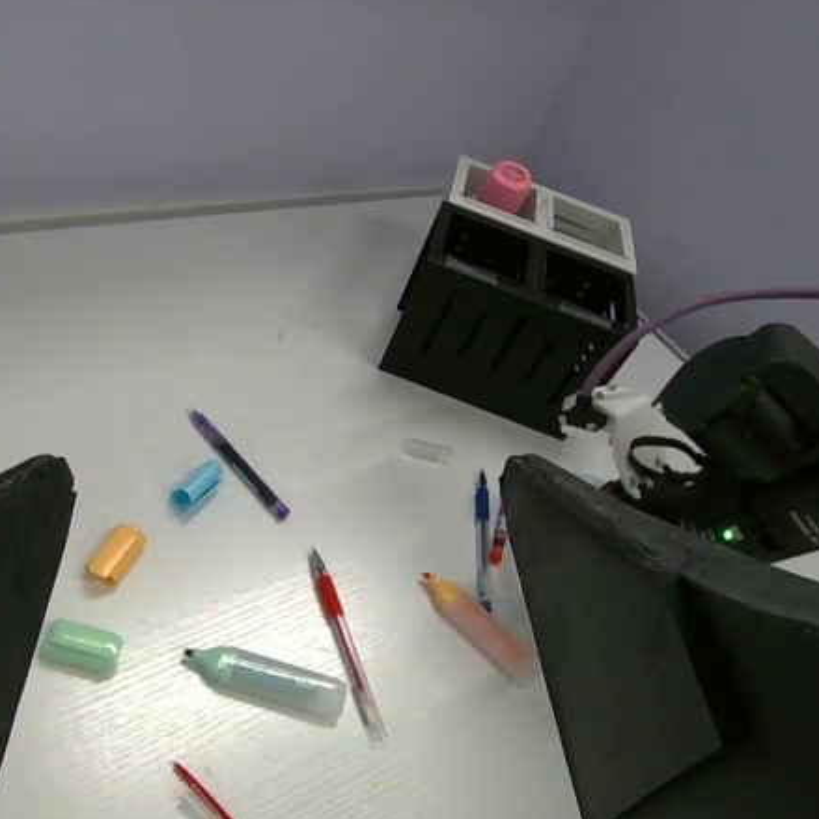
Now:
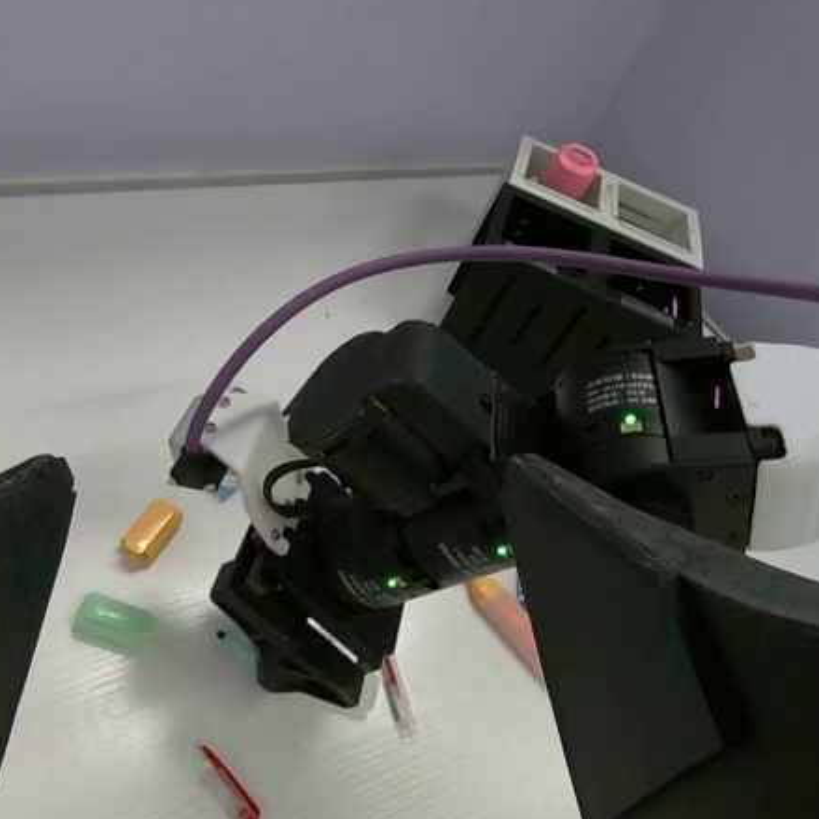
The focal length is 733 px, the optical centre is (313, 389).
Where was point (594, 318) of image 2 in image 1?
[535, 325]
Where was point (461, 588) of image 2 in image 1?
[424, 595]
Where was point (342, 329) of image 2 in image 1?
[296, 352]
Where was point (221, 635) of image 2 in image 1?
[189, 653]
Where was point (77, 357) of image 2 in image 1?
[34, 390]
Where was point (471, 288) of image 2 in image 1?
[417, 303]
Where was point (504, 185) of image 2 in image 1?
[444, 204]
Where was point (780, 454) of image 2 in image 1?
moved
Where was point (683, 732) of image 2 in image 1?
on the gripper
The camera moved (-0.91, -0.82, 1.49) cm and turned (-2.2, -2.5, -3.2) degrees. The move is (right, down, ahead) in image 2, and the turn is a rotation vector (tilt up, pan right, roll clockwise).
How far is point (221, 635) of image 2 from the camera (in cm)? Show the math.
Match in image 1: (189, 653)
Lens distortion: small
With the camera's turn undone = (189, 653) rotated by (2.2, 2.5, 3.2) degrees = (210, 614)
Parallax in y = 614 - 635 = -21 px
Pixels from centre = 614 - 389 = 225 px
Depth = (focal length * move down - pixels from centre * move ahead) / parallax = (733 * (-0.82) - 225 * 1.49) / (-21) = (-601.06 - 335.25) / (-21) = -936.31 / (-21) = 44.6 cm
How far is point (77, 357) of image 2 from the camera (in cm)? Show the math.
Match in image 1: (34, 390)
Lens distortion: small
With the camera's turn undone = (34, 390) rotated by (2.2, 2.5, 3.2) degrees = (71, 348)
Parallax in y = 348 - 357 = -9 px, too small to triangulate
Estimated depth ~ 54.6 cm
